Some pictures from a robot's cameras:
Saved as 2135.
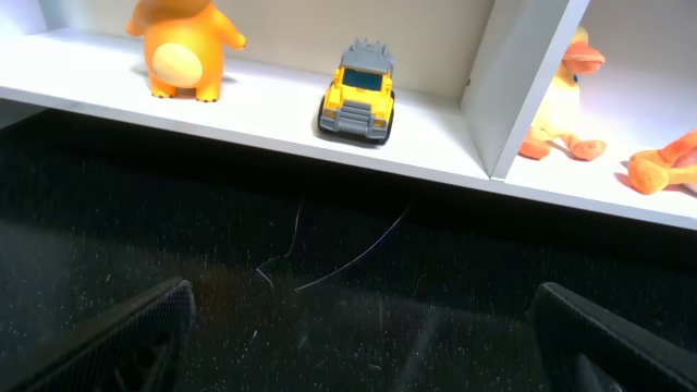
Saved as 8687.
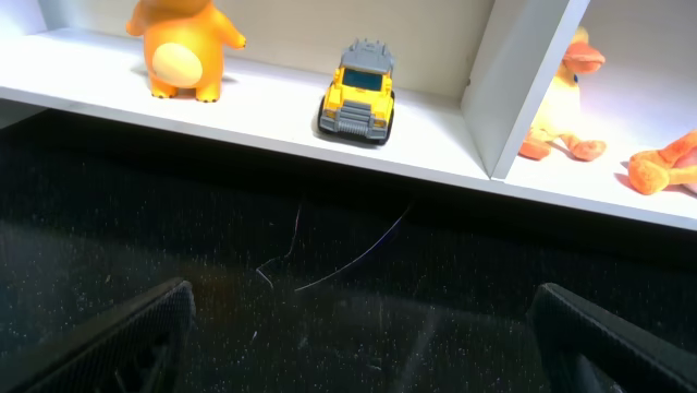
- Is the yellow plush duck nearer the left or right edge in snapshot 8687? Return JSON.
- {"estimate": "right"}
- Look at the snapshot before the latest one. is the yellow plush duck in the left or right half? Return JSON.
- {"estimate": "right"}
